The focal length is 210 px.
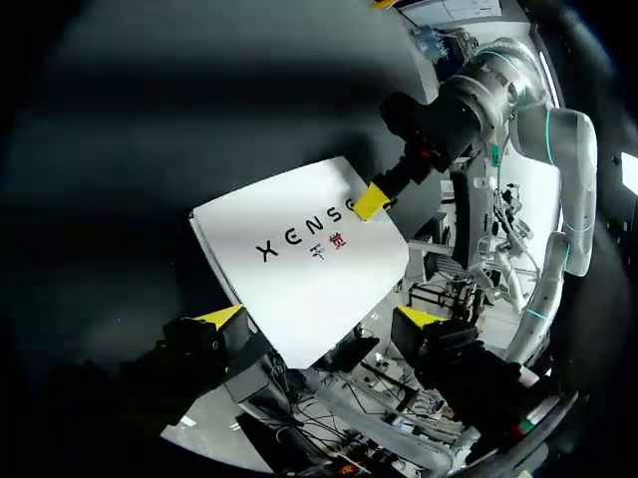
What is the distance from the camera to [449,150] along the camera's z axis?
7.26 inches

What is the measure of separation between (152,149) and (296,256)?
7.22 inches

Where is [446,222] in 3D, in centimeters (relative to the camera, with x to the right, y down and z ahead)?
(135.9, -12.3, 199.2)

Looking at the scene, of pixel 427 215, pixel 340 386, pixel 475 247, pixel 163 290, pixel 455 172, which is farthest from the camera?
pixel 340 386

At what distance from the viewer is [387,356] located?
7.434ft

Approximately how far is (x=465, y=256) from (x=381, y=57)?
4.352ft

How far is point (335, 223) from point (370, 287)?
0.238ft

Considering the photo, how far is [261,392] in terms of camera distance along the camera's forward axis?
752 mm

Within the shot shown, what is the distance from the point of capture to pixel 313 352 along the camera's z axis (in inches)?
6.26

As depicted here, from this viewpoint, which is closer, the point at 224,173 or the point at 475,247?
the point at 224,173

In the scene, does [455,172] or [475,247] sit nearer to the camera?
[455,172]

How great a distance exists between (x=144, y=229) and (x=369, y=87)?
0.43 metres

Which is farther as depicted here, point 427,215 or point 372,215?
point 427,215

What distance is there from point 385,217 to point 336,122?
0.561 feet

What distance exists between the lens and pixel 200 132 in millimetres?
179

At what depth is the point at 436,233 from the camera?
1.87m

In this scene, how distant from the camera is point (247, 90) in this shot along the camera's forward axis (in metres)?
0.20

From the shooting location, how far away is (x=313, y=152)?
27.5 centimetres

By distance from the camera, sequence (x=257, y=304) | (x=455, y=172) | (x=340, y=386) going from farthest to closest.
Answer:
(x=340, y=386) > (x=455, y=172) > (x=257, y=304)

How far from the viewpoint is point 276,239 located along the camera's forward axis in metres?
0.18

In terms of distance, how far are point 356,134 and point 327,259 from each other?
0.24 metres

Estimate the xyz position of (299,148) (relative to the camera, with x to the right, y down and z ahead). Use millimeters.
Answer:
(-28, -112, 261)

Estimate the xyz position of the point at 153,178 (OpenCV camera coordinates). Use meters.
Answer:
(-0.166, -0.055, 0.155)
